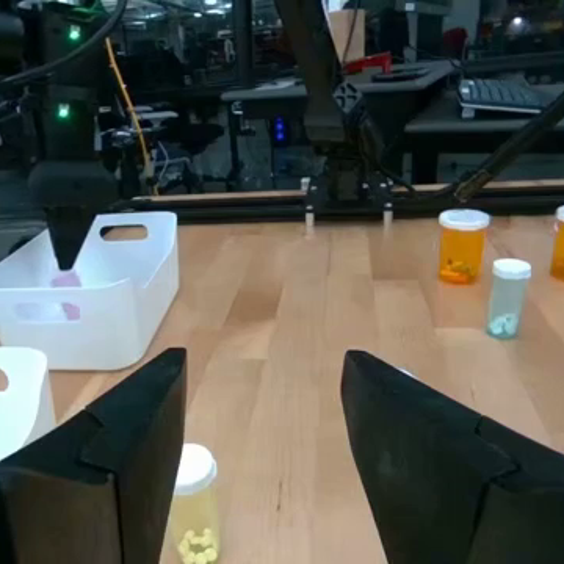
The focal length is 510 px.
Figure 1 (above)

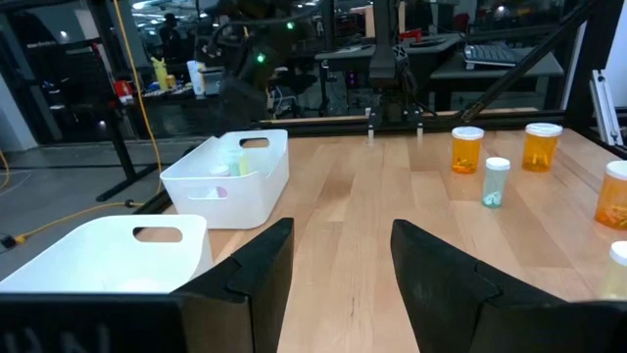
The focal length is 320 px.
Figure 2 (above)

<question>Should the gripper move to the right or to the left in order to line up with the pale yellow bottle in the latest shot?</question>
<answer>Right</answer>
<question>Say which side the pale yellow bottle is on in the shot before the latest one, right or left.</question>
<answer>Left</answer>
